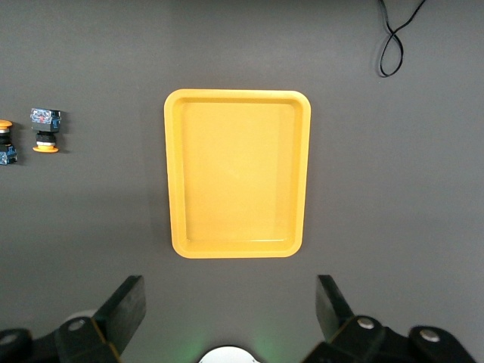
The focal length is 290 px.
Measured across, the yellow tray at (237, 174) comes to 26.6 centimeters.
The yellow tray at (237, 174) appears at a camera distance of 58.8 centimeters.
